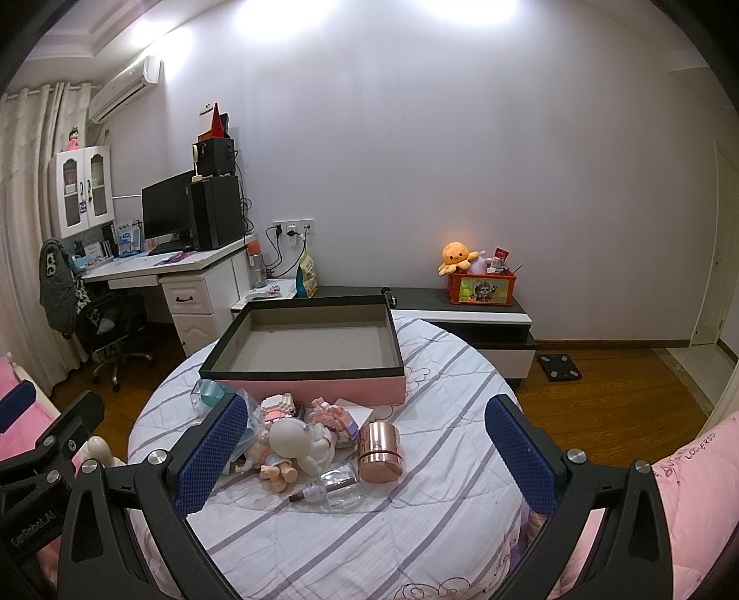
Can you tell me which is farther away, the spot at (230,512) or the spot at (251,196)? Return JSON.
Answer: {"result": "spot at (251,196)"}
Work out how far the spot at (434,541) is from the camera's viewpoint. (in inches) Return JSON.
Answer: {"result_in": 7.4}
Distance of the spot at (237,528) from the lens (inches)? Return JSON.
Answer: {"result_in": 7.8}
